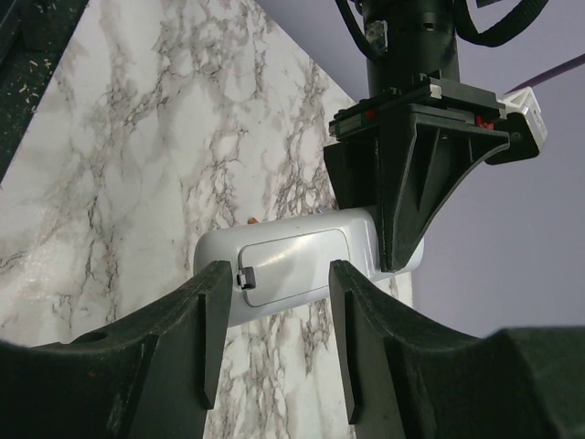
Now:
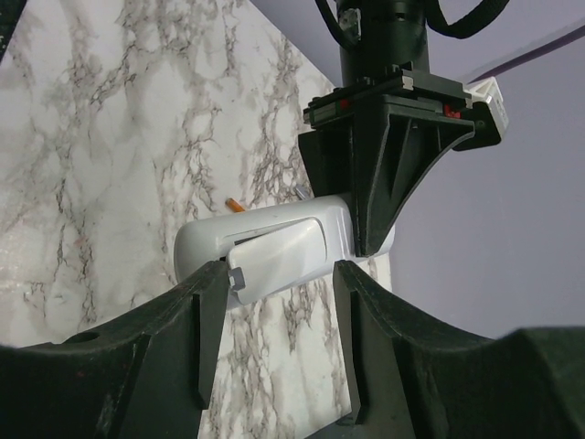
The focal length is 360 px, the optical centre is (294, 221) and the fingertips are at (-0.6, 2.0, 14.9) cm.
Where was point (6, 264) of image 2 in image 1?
[39, 276]
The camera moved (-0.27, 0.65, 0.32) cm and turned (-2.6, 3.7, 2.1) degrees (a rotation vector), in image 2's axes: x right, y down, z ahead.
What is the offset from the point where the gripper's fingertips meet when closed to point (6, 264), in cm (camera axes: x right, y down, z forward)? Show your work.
Same point in image 1: (39, 276)
Lens distortion: small
Corrected for the turn = (39, 276) rotated by (2.6, -3.7, -2.1) degrees = (6, 272)
Shift in y = 272 − 264 = 8 px, too small to triangulate
Depth ≈ 26.3 cm
Right of the camera ≈ -21.4 cm
Down from the camera ≈ 3.2 cm
From the fingertips = (right, down, depth) − fingertips = (-21.4, 3.2, 26.3) − (-0.6, 2.0, 14.9) = (-20.8, 1.2, 11.4) cm
If I closed now, would that point be between the fingertips? no
